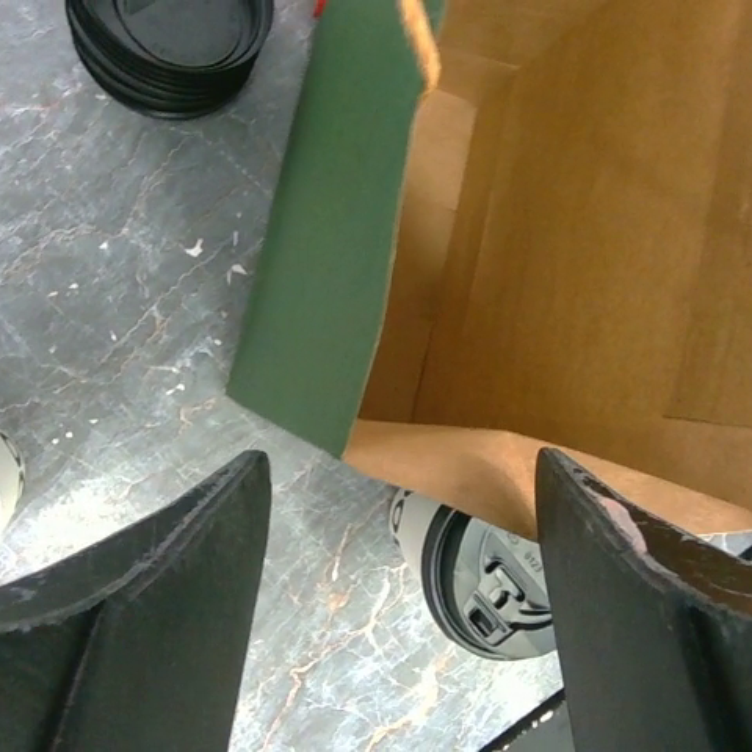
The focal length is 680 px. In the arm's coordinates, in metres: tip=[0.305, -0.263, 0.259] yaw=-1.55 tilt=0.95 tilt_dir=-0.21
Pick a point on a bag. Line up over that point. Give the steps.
Bag: at (611, 251)
Going straight down, the gripper lands at: (388, 459)
Gap right in the image ≈ 0.102 m
Gap up in the image ≈ 0.067 m
Image right, in the arm's axes = (cos(yaw), sin(yaw)) = (cos(-1.55), sin(-1.55)) = (0.021, -1.000)
Image up, in the arm's axes = (-sin(yaw), cos(yaw)) = (1.000, 0.021)
Move = gap right × image right + gap up × image up = 0.102 × (0.021, -1.000) + 0.067 × (1.000, 0.021) = (0.069, -0.101) m
Goal = tip + move = (0.305, -0.263) + (0.069, -0.101) = (0.374, -0.364) m
Length of the move = √(0.069² + (-0.101)²) = 0.122 m
Lined up to begin with (within 0.02 m)? 0.122 ≥ 0.02, so no
